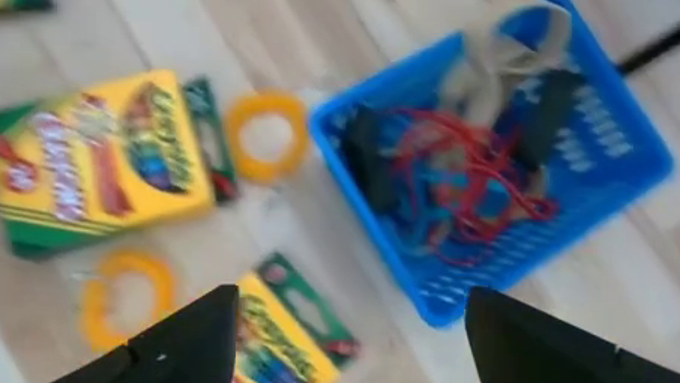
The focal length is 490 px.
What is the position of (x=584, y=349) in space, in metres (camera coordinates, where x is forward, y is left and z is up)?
(0.074, -0.037, -0.024)

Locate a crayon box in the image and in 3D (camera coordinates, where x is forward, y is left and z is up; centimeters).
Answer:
(104, 159), at (22.8, 11.3, 1.5)

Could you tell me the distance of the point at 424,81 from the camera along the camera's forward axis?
0.845 ft

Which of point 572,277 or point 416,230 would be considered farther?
point 572,277

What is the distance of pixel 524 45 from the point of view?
0.276 m

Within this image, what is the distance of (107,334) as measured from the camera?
9.20 inches

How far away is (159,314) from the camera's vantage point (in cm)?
24.2

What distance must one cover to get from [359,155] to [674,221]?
0.218m

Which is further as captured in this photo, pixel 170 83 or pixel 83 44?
pixel 83 44

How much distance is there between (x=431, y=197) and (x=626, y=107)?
0.106 meters

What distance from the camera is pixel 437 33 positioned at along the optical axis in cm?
31.0

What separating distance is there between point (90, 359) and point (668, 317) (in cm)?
32.9

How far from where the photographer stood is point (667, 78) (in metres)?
0.335

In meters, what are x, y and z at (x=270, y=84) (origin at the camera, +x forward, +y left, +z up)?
(0.282, 0.040, 0.061)

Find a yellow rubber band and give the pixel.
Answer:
(267, 132)

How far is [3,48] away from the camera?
25.6cm

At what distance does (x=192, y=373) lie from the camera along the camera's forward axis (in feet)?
0.241

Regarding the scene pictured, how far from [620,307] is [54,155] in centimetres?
32.1

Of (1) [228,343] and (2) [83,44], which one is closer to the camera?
(1) [228,343]
